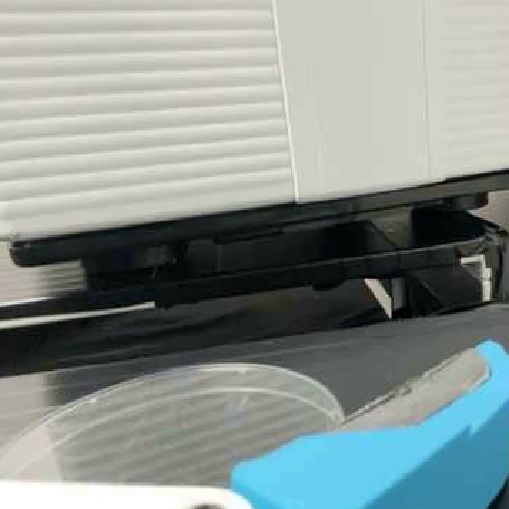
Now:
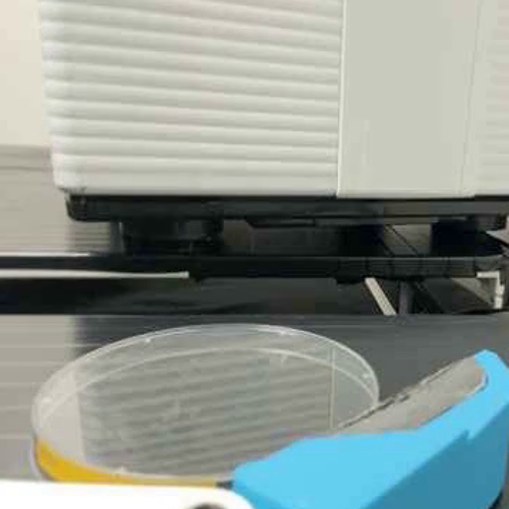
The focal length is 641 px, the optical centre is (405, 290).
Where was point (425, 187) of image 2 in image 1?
[391, 180]
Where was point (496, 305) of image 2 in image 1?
[484, 293]
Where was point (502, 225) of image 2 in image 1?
[483, 203]
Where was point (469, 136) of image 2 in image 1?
[431, 119]
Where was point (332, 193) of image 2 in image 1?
[291, 199]
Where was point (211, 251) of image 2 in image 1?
[177, 276]
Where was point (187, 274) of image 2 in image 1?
[153, 304]
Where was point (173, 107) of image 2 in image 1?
[102, 133]
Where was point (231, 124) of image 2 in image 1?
[170, 142]
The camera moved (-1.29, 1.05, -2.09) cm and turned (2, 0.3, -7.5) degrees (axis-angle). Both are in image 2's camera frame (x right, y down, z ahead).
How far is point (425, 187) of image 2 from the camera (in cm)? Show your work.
Same point in image 1: (391, 180)
Lens distortion: small
With the camera's turn undone = (391, 180) rotated by (-2, -0.3, 7.5) degrees = (401, 202)
Shift in x = 401 − 425 = -24 px
Pixels from centre = 401 − 405 = -4 px
Depth = (focal length × move right − pixels from centre × move ahead) ÷ shift = (641 × (-1.29) − (-4) × (-2.09)) ÷ (-24) = (-826.89 − 8.36) ÷ (-24) = -835.25 ÷ (-24) = 34.8 cm
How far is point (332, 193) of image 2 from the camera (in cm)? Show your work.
Same point in image 1: (291, 199)
Lens distortion: small
With the camera's turn undone = (291, 199) rotated by (-2, -0.3, 7.5) degrees = (299, 207)
Shift in x = 299 − 332 = -33 px
Pixels from centre = 299 − 405 = -106 px
Depth = (focal length × move right − pixels from centre × move ahead) ÷ shift = (641 × (-1.29) − (-106) × (-2.09)) ÷ (-33) = (-826.89 − 221.54) ÷ (-33) = -1048.43 ÷ (-33) = 31.8 cm
